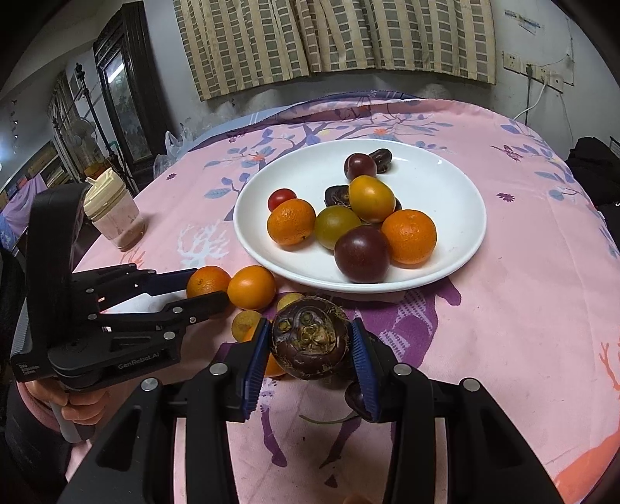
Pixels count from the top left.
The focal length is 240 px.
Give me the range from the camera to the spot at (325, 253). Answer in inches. 8.2 in, roughly.
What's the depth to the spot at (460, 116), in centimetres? 40.7 cm or so.
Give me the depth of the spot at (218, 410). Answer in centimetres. The camera is 5.8 cm from the spot at (218, 410).
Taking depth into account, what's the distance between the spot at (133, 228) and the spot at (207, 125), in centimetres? That's roughly 101.9 cm.
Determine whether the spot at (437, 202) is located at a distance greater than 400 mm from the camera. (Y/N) N.
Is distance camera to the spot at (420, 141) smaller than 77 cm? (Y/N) Y.
